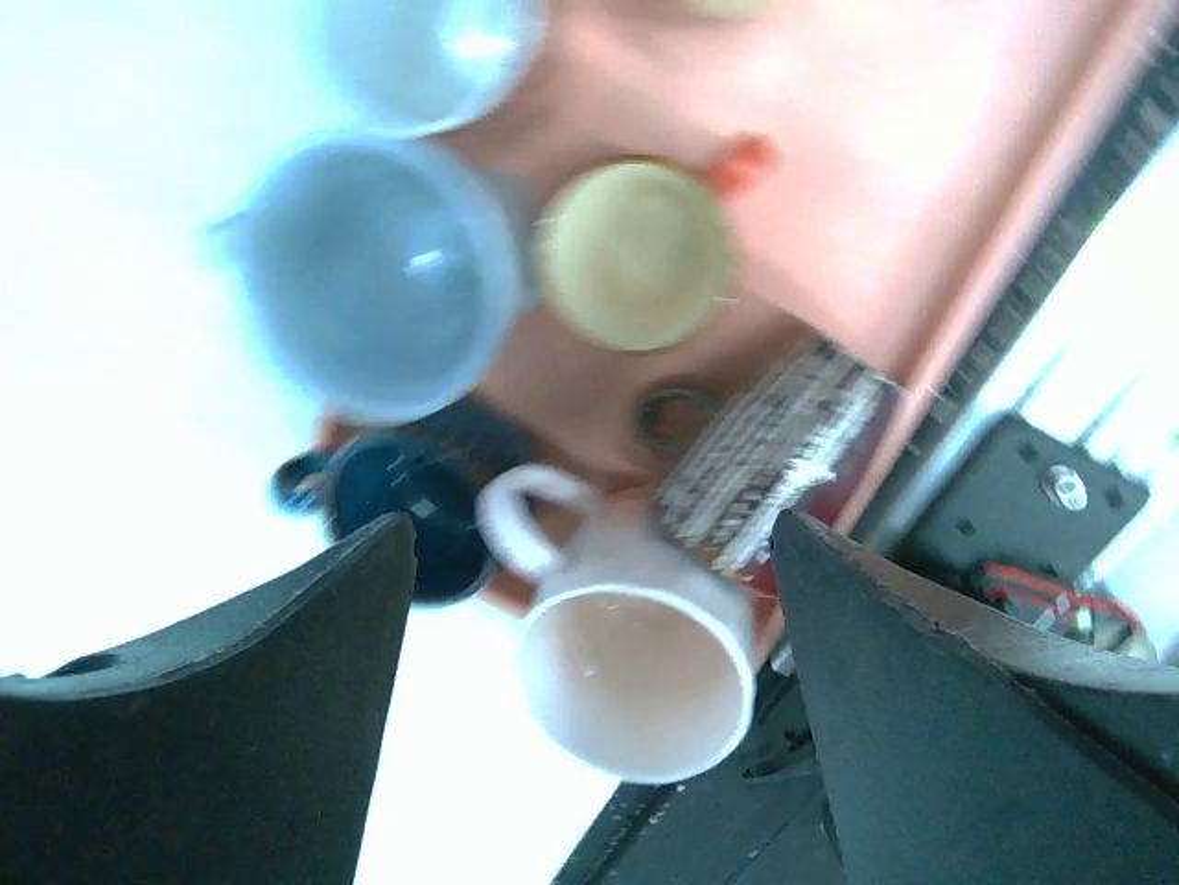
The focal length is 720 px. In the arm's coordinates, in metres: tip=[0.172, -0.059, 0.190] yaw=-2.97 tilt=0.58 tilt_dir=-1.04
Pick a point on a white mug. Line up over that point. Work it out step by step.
White mug: at (636, 646)
Going straight down, the gripper lands at: (685, 358)
Gap right in the picture ≈ -0.010 m
Gap up in the picture ≈ -0.107 m
Picture right, in the arm's axes = (cos(yaw), sin(yaw)) = (cos(-2.97), sin(-2.97)) = (-0.985, -0.171)
Picture up, in the arm's axes = (-sin(yaw), cos(yaw)) = (0.171, -0.985)
Move = gap right × picture right + gap up × picture up = -0.010 × (-0.985, -0.171) + (-0.107) × (0.171, -0.985) = (-0.008, 0.107) m
Goal = tip + move = (0.172, -0.059) + (-0.008, 0.107) = (0.164, 0.048) m
Distance to move = √((-0.008)² + 0.107²) = 0.107 m
Already lined up (within 0.02 m)? 0.107 ≥ 0.02, so no
